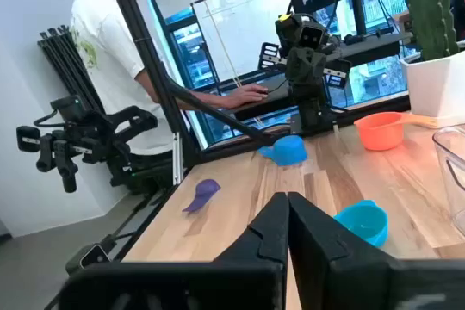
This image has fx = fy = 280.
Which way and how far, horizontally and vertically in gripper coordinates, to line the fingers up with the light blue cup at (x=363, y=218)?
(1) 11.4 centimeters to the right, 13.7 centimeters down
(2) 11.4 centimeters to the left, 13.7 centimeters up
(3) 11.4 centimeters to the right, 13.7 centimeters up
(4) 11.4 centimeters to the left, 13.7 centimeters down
1
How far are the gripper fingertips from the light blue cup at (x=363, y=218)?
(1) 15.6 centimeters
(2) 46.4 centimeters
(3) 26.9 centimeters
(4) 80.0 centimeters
3
